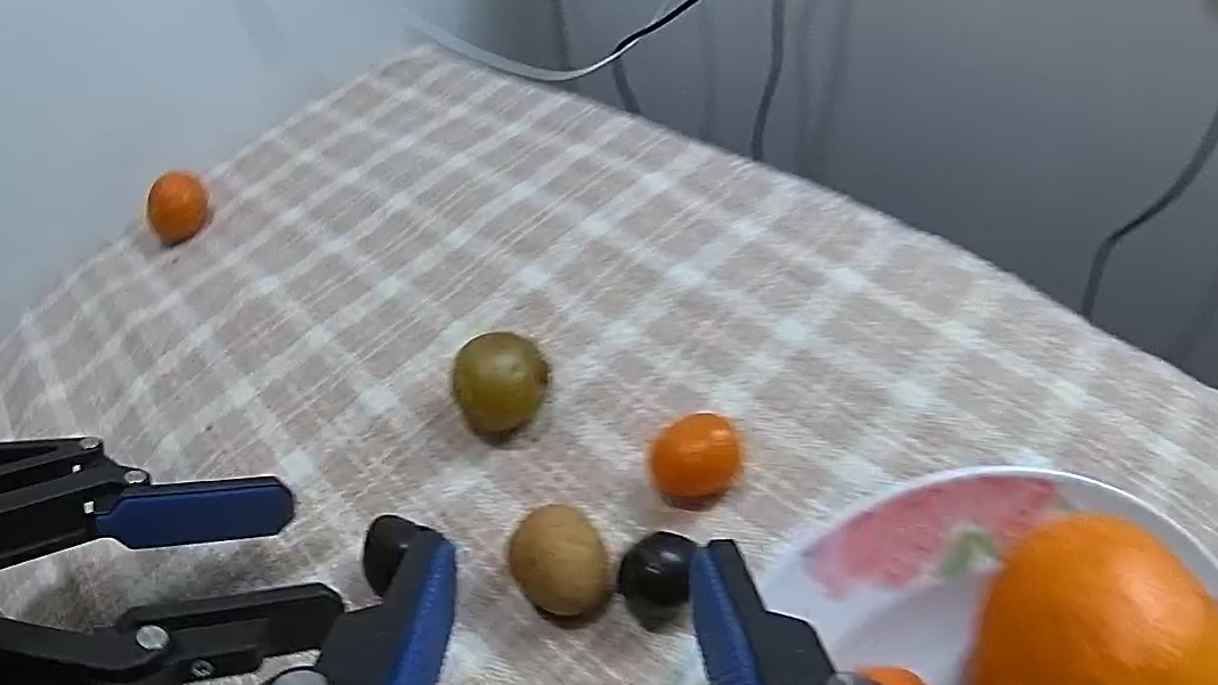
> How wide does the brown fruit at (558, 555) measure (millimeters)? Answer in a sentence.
From the image, the width of the brown fruit at (558, 555) is estimated at 26 millimeters.
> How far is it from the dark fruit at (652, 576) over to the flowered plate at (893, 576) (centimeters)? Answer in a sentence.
Going straight from the dark fruit at (652, 576) to the flowered plate at (893, 576) covers 6.2 centimeters.
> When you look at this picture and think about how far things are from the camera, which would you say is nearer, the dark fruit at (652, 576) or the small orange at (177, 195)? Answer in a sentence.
Of the dark fruit at (652, 576) and the small orange at (177, 195), nearest the camera position is the dark fruit.
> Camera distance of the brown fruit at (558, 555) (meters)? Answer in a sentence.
From the lens, the brown fruit at (558, 555) is about 0.179 meters away.
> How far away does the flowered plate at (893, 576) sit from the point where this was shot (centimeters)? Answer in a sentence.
The distance between the lens and the flowered plate at (893, 576) is 15.9 centimeters.
